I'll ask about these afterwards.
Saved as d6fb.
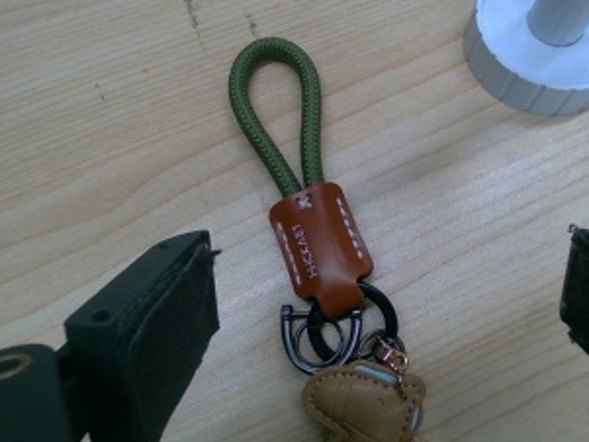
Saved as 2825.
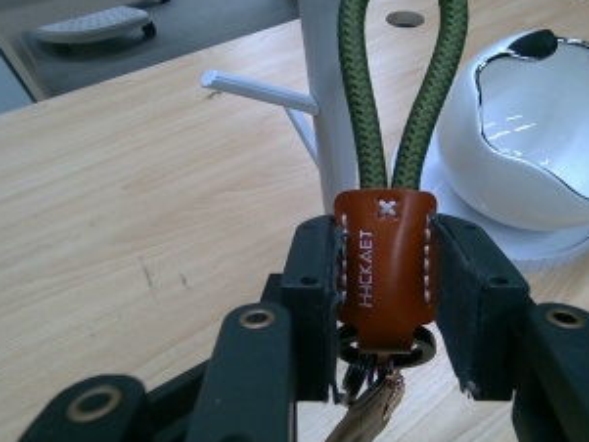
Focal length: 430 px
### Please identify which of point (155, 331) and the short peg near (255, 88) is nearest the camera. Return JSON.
{"answer": "short peg near (255, 88)"}

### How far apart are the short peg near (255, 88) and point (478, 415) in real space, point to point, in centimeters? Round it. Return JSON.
{"answer_cm": 20}

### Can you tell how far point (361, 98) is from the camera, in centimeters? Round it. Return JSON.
{"answer_cm": 10}

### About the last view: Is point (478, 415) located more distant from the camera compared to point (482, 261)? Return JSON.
{"answer": true}

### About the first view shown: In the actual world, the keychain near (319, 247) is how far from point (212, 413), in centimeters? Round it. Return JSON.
{"answer_cm": 6}

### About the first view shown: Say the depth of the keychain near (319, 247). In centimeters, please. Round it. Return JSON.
{"answer_cm": 13}

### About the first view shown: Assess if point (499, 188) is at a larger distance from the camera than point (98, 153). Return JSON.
{"answer": false}

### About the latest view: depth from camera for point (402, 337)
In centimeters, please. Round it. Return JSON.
{"answer_cm": 9}

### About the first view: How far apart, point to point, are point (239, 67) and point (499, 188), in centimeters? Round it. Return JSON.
{"answer_cm": 10}

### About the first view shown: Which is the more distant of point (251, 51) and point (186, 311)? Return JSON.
{"answer": "point (251, 51)"}

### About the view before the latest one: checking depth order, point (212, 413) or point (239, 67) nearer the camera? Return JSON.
{"answer": "point (212, 413)"}

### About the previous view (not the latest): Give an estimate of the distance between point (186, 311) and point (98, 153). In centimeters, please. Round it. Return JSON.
{"answer_cm": 10}

